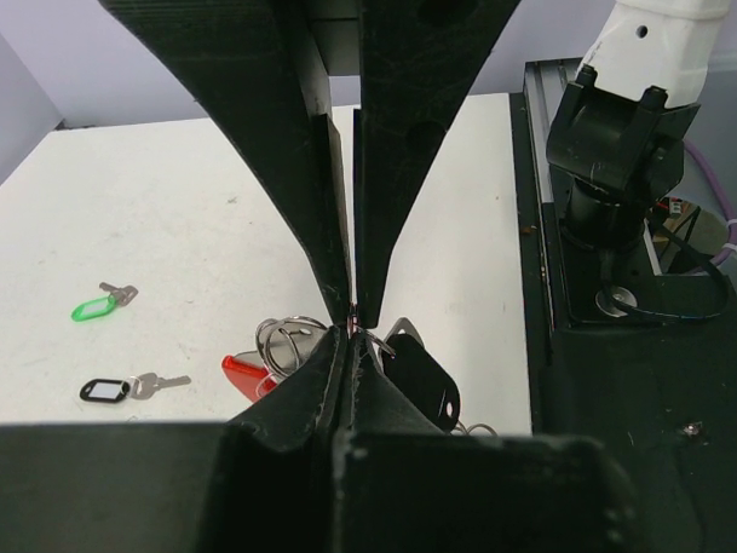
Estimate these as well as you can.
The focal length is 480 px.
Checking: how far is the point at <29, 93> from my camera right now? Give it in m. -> Estimated at 0.728 m.
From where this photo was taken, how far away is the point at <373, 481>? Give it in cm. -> The camera is 3.1 cm from the point at <373, 481>.
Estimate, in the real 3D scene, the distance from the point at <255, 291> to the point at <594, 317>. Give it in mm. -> I'd say 300 mm.
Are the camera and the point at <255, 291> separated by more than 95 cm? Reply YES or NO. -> NO
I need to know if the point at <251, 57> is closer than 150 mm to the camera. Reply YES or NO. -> YES
